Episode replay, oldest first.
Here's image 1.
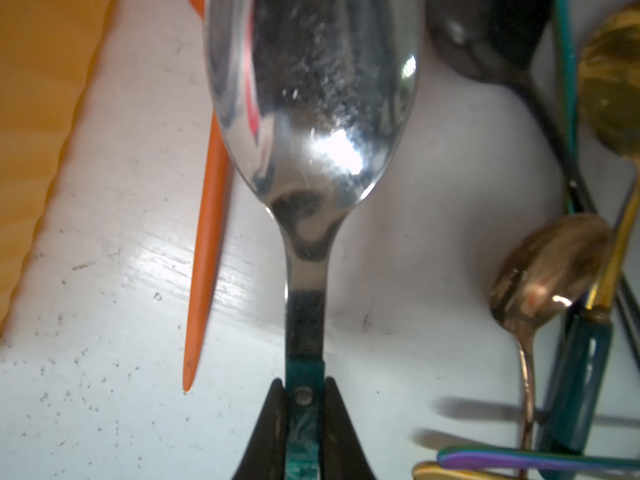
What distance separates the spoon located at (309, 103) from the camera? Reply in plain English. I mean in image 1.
It's roughly 67 millimetres from the lens.

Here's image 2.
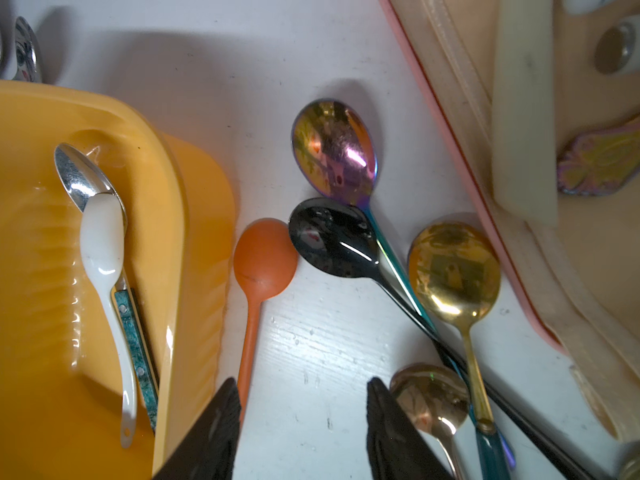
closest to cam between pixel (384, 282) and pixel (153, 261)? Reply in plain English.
Pixel (384, 282) is nearer.

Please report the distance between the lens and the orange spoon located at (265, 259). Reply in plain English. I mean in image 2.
Estimated at 156 millimetres.

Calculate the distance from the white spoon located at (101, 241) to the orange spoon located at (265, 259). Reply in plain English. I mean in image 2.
They're about 117 millimetres apart.

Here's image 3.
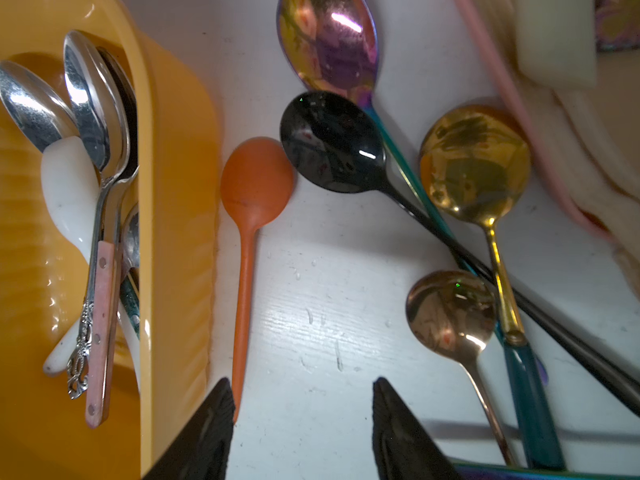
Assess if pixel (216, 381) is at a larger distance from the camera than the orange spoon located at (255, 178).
yes

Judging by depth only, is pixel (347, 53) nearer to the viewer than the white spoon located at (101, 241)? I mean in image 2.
yes

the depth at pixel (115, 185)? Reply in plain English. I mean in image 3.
Estimated at 144 millimetres.

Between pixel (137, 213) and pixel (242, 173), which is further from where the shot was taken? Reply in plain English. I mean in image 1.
Pixel (137, 213) is further away.

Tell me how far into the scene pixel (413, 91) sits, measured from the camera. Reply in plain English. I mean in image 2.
Close to 141 millimetres.

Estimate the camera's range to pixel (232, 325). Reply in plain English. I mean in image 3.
Looks like 168 millimetres.

